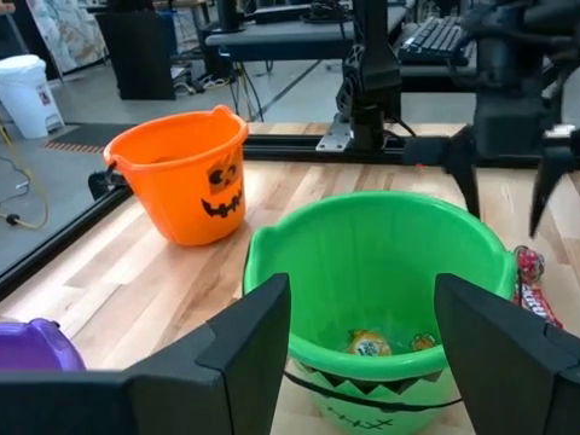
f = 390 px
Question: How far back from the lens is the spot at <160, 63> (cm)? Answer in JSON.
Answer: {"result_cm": 405.2}

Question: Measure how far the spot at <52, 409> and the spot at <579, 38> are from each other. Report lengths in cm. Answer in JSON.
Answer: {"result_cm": 34.5}

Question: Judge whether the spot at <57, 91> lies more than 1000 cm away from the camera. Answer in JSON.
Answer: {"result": false}

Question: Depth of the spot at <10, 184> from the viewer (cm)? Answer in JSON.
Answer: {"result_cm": 293.9}

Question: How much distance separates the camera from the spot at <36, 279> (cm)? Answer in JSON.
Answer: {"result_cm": 50.8}

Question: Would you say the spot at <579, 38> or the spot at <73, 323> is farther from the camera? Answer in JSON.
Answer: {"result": "spot at <73, 323>"}

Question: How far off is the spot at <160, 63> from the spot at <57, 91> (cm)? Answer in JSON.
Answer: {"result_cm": 165.3}

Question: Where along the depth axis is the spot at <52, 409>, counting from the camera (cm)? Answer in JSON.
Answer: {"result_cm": 3.8}

